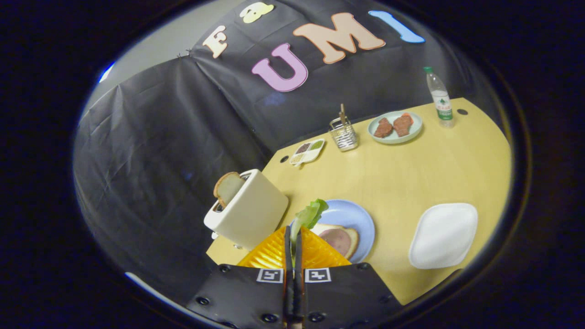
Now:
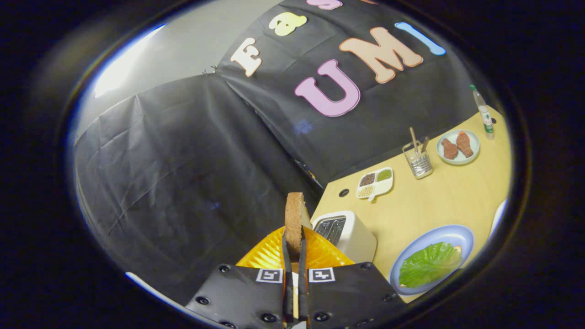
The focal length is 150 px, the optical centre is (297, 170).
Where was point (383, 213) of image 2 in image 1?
[302, 178]
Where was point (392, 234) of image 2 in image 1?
[303, 198]
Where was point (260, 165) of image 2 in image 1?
[216, 134]
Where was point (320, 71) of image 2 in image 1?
[273, 53]
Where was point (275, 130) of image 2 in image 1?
[233, 103]
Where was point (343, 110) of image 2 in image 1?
[292, 86]
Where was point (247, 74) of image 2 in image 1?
[214, 56]
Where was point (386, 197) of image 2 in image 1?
[310, 165]
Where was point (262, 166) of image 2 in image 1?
[217, 135]
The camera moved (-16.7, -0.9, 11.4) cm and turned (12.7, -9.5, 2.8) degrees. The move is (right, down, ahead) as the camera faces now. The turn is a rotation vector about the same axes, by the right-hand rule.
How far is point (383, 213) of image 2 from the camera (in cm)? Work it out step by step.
Match in image 1: (302, 178)
Lens distortion: too large to triangulate
Estimated depth ≈ 41.7 cm
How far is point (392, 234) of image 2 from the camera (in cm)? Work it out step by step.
Match in image 1: (303, 198)
Lens distortion: too large to triangulate
Estimated depth ≈ 32.1 cm
